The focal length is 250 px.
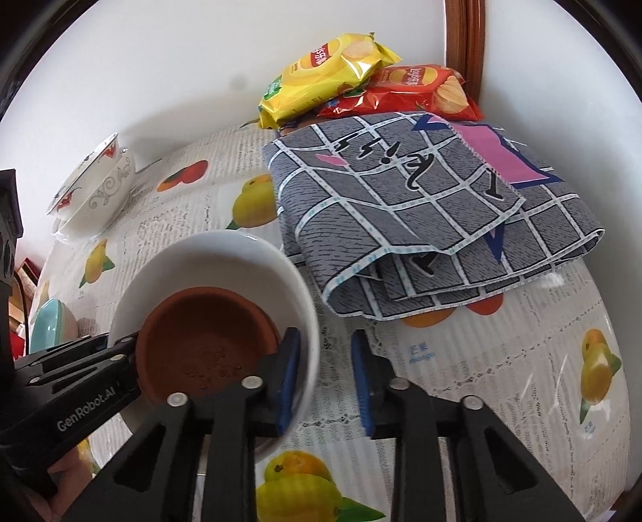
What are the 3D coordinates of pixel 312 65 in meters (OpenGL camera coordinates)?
(-0.017, 0.255, -0.223)

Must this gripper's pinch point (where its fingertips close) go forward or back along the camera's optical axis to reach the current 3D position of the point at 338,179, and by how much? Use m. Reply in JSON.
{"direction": "forward", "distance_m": 0.019}

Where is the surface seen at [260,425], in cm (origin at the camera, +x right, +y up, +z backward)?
(-2.0, -4.6, -6.3)

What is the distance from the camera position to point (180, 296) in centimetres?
11.2

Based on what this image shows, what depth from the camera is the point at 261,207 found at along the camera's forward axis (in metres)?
0.22

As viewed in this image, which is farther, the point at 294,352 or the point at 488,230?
the point at 488,230

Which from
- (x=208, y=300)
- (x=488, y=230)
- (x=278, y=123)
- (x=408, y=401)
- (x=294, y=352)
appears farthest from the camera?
(x=278, y=123)

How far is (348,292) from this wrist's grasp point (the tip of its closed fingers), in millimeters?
29

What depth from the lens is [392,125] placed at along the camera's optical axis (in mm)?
182

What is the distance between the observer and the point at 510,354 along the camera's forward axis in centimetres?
12.3

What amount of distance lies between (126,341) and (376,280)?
146mm

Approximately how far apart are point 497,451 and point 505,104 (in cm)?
48.8

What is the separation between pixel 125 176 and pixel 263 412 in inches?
14.82

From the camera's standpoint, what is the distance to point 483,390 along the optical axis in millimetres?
116

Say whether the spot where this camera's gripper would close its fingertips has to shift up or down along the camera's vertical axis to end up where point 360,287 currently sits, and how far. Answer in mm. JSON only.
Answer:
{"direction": "up", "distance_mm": 29}

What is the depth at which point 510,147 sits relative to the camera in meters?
0.16

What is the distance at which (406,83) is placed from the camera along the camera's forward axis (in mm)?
219

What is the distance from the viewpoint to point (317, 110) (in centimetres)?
27.0

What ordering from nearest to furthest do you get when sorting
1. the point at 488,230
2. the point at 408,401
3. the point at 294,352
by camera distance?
1. the point at 408,401
2. the point at 294,352
3. the point at 488,230

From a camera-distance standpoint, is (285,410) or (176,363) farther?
(176,363)

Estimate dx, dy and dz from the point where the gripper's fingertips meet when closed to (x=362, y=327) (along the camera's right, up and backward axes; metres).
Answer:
(0.021, 0.004, -0.019)

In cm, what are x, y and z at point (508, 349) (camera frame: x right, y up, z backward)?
(12.0, -5.0, -12.5)

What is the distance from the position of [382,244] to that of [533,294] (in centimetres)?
14.2

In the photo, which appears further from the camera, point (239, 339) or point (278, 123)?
point (278, 123)

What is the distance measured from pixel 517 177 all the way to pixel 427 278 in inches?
5.31

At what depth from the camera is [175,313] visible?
0.367ft

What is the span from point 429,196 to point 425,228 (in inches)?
1.36
